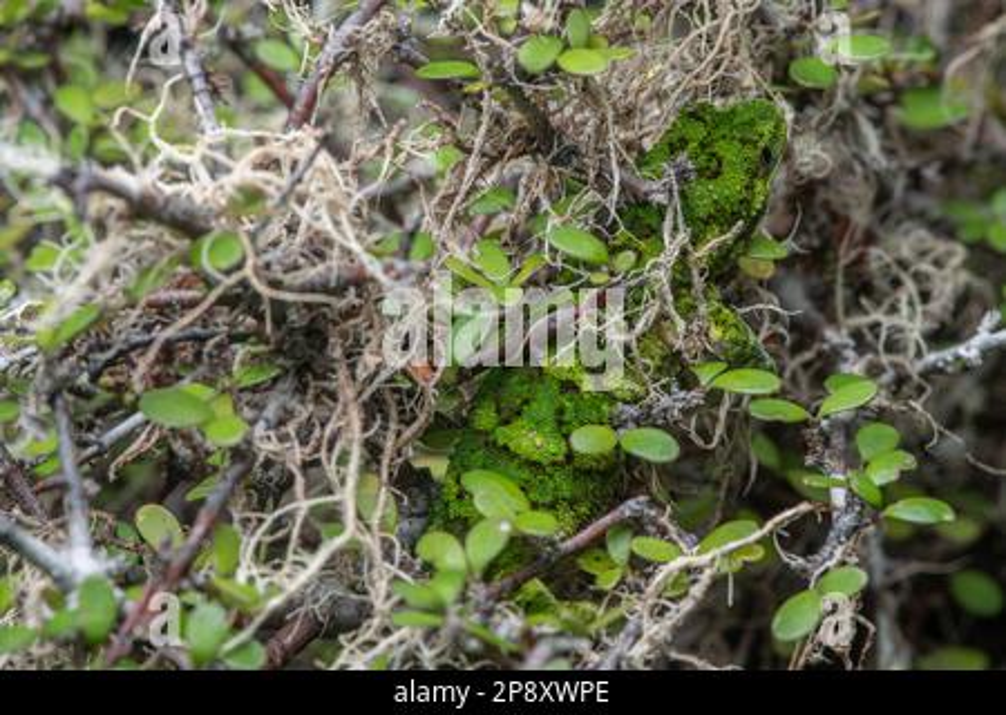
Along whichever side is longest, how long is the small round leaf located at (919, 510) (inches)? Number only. 0.4
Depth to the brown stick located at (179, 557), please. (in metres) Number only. 0.240
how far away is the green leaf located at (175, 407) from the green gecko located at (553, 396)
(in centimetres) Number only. 5.9
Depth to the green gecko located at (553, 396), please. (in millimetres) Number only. 273
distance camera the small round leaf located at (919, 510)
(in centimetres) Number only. 26.5
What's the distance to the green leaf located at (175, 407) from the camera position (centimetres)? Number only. 24.4
